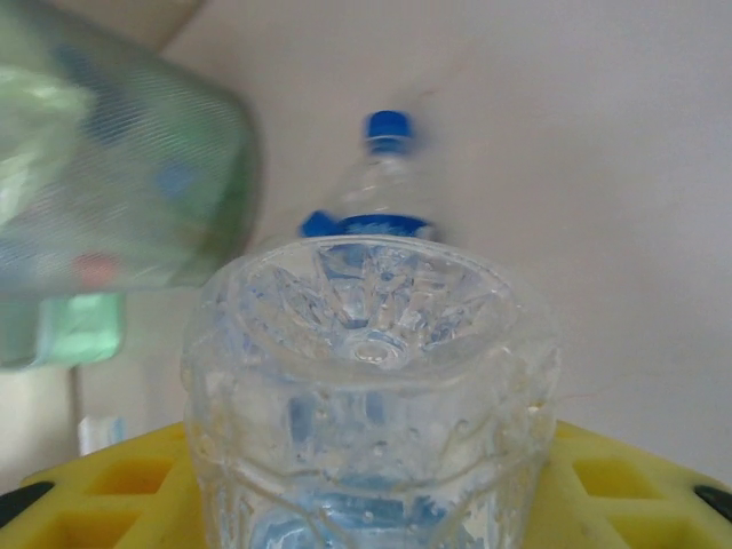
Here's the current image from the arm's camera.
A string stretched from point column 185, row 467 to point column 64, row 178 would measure 0.28 m.
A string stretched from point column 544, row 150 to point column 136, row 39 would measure 0.51 m.
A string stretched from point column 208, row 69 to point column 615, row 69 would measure 0.40 m.
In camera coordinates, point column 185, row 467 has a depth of 0.07 m.
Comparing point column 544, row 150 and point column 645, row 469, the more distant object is point column 544, row 150.
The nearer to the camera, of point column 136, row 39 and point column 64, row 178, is point column 64, row 178.
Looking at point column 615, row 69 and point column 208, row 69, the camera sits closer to point column 615, row 69.
